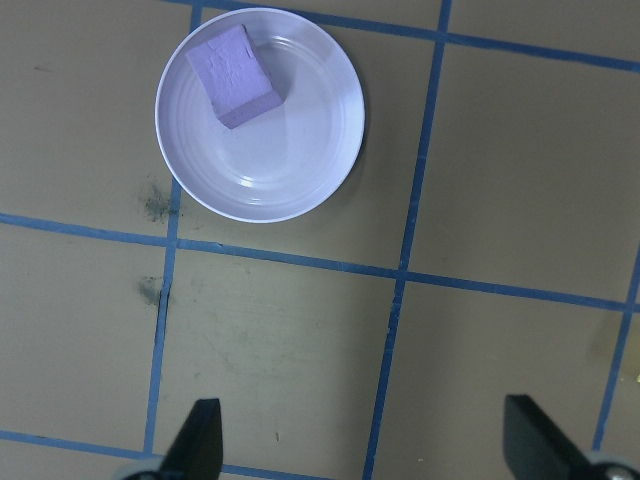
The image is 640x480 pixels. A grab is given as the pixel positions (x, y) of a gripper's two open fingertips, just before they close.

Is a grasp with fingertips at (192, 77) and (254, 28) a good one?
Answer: Yes

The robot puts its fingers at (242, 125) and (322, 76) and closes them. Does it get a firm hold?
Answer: No

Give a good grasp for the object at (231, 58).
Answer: [[200, 98], [275, 59]]

